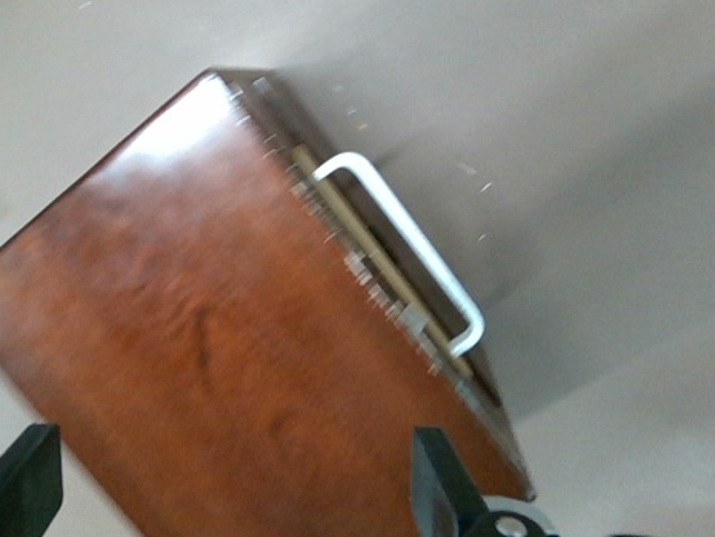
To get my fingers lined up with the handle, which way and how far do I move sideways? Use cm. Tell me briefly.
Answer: Best guess: 7.0 centimetres right.
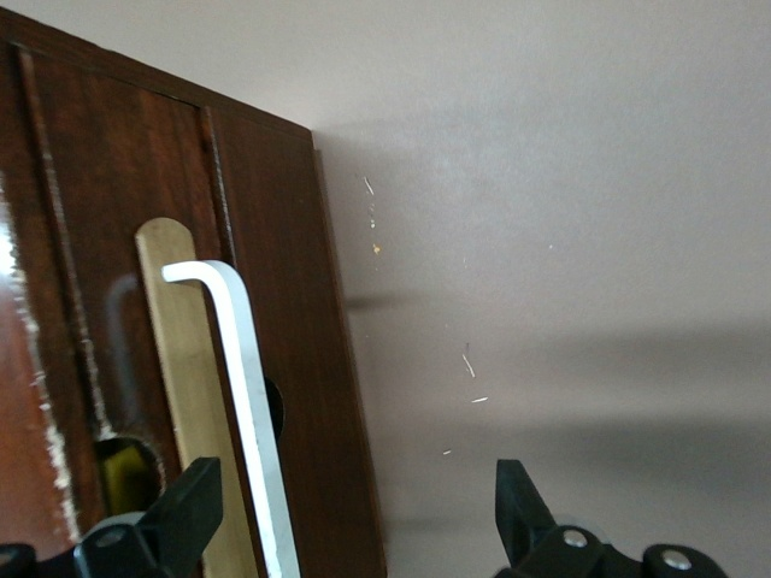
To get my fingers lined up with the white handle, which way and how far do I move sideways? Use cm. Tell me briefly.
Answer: Best guess: 5.5 centimetres left.
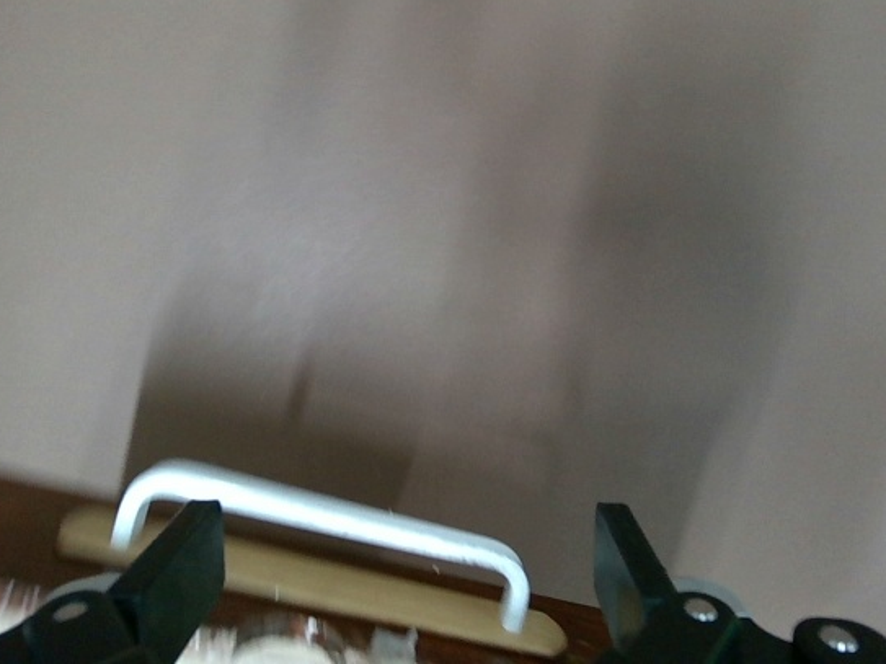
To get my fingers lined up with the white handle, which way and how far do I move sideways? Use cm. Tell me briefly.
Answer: Best guess: 10.2 centimetres left.
